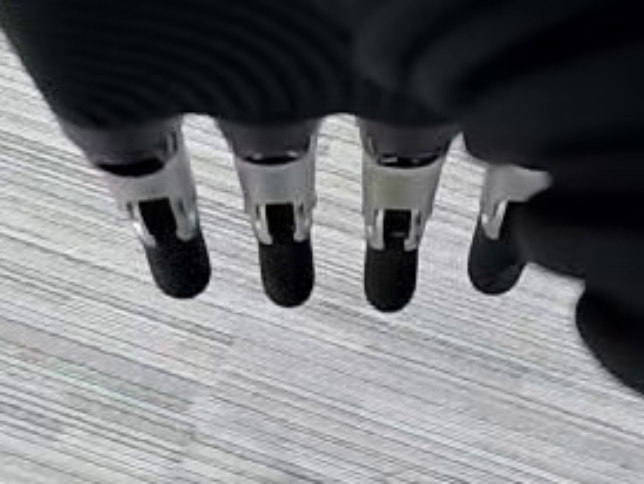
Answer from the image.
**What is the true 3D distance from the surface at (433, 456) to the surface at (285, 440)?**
~12.2 centimeters

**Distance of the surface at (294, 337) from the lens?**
~61.8 centimeters

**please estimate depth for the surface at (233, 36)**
~6.8 centimeters

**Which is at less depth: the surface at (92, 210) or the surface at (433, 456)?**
the surface at (433, 456)

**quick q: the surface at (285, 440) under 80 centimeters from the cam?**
yes

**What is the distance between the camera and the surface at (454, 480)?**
~56.5 centimeters

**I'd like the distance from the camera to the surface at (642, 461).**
~58.1 centimeters

